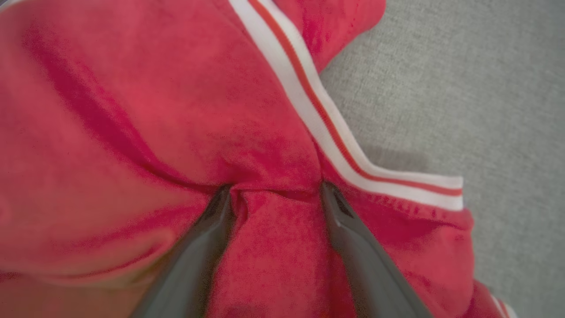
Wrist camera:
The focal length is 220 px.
Guess how far the spot at (390,163) is from the lens. [cm] Answer in JSON.
Answer:
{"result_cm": 10.3}
Between the spot at (390,163) and the spot at (517,172), how far is it (cm)? Answer in JSON.
Answer:
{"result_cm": 6.9}
what's the real distance the spot at (514,221) to the spot at (442,104)
[cm] Answer in JSON.
Answer:
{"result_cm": 6.8}
